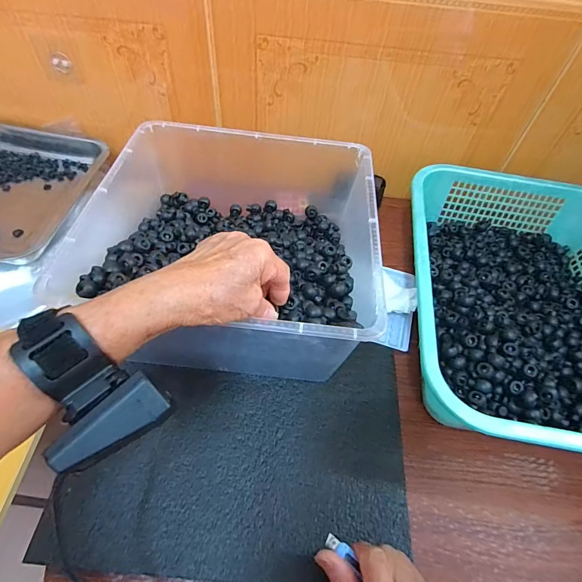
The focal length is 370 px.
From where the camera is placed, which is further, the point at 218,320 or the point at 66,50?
the point at 66,50

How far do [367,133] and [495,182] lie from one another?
0.665ft

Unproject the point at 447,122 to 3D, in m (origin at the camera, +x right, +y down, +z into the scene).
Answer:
(0.227, -0.246, 0.540)

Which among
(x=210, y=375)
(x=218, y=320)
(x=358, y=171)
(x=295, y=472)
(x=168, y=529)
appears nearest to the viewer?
(x=218, y=320)

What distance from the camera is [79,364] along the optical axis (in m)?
0.21

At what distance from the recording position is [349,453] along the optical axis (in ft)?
1.28

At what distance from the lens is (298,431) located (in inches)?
15.63

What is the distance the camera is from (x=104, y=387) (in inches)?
8.77

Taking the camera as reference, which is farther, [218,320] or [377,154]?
[377,154]

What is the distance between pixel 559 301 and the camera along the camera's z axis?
495 mm

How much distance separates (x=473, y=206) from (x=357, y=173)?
208 millimetres

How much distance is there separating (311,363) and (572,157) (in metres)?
0.53

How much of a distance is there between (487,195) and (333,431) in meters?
0.42

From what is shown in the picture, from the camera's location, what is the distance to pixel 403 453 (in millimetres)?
396

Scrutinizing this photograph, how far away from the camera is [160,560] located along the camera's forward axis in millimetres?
323

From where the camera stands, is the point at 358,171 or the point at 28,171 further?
the point at 28,171

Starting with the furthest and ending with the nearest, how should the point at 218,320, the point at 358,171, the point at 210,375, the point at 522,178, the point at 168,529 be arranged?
the point at 522,178
the point at 358,171
the point at 210,375
the point at 168,529
the point at 218,320

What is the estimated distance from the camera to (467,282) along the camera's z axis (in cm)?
48.5

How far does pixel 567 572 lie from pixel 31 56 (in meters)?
0.89

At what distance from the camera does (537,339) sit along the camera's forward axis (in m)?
0.44

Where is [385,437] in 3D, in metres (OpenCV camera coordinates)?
(0.102, 0.159, 0.402)

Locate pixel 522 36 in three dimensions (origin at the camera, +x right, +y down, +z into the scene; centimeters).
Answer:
(27.9, -30.8, 44.8)

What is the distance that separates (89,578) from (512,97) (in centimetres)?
72.1
